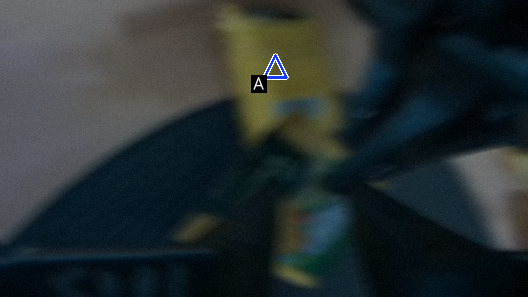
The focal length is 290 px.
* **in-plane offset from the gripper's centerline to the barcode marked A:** left 1.9 cm / up 3.8 cm
